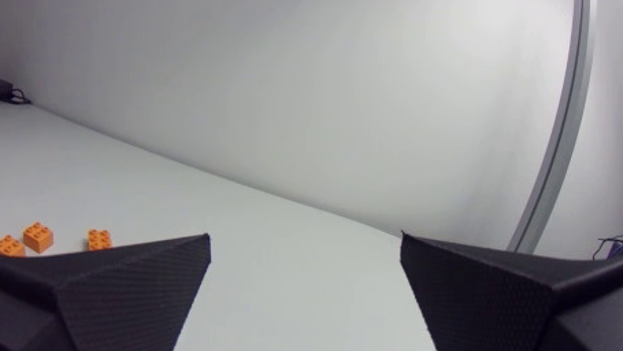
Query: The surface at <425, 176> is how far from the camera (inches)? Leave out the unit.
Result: 31.4
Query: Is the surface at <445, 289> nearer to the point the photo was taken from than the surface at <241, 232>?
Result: yes
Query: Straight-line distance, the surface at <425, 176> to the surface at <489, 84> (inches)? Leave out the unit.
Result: 12.5
